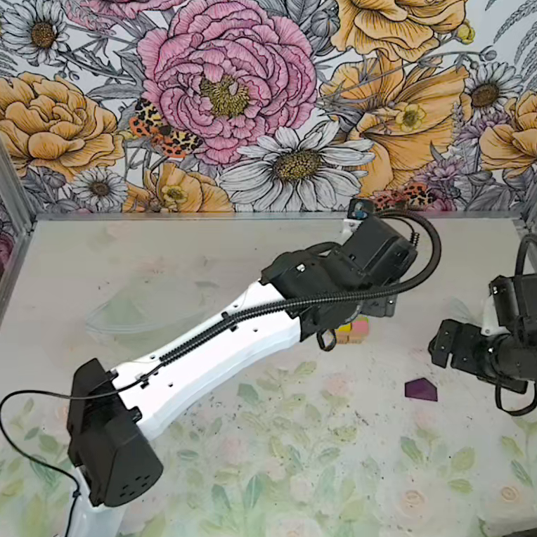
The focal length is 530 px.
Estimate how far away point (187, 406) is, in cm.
50.6
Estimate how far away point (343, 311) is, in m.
0.550
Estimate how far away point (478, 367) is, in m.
0.715
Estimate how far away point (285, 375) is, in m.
0.978
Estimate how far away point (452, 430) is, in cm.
91.7
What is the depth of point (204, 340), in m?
0.492
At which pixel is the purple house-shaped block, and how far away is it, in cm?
(417, 388), 96.2 cm
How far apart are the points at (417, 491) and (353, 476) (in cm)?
10.2
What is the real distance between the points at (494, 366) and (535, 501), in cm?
32.4
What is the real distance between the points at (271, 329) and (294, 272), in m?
0.069
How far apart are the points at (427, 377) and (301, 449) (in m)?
0.265
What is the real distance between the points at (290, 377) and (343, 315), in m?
0.449
